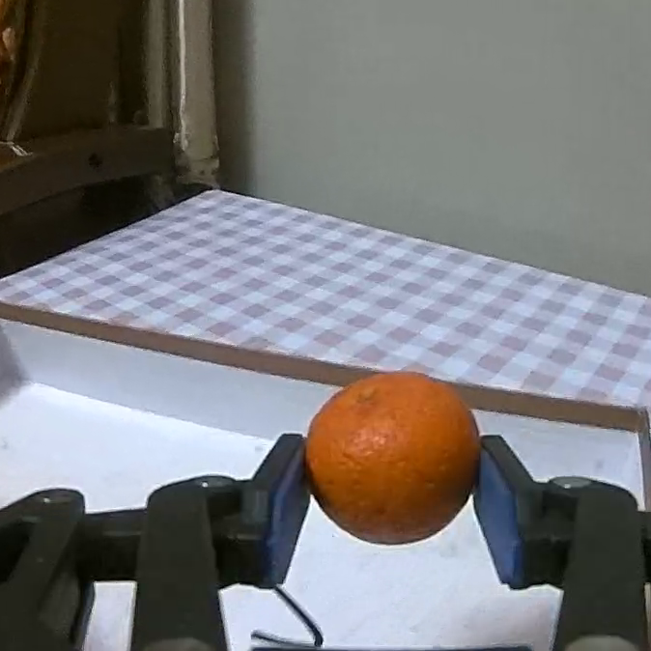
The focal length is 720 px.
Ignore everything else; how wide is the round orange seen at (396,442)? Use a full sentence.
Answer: The width across the round orange seen at (396,442) works out to 0.032 m.
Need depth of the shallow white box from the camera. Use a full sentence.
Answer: Seen from the camera, the shallow white box lies at a depth of 0.332 m.
